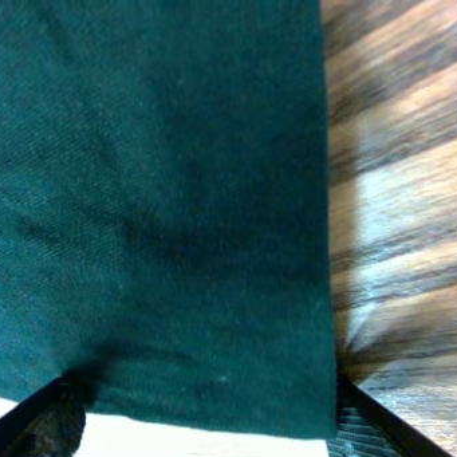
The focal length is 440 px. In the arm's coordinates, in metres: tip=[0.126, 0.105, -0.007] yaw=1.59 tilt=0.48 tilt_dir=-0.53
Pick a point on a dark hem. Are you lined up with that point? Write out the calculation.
Dark hem: at (180, 389)
Where the gripper would land: (206, 385)
Offset right in the image ≈ -0.006 m
Offset up in the image ≈ -0.005 m
Image right, in the arm's axes = (cos(yaw), sin(yaw)) = (cos(1.59), sin(1.59)) = (-0.019, 1.000)
Image up, in the arm's axes = (-sin(yaw), cos(yaw)) = (-1.000, -0.019)
Move = offset right × image right + offset up × image up = -0.006 × (-0.019, 1.000) + (-0.005) × (-1.000, -0.019) = (0.005, -0.006) m
New position = tip + move = (0.126, 0.105) + (0.005, -0.006) = (0.131, 0.099) m
Length of the move = √(0.005² + (-0.006)²) = 0.008 m
Lined up (within 0.02 m)? 0.008 < 0.02, so yes
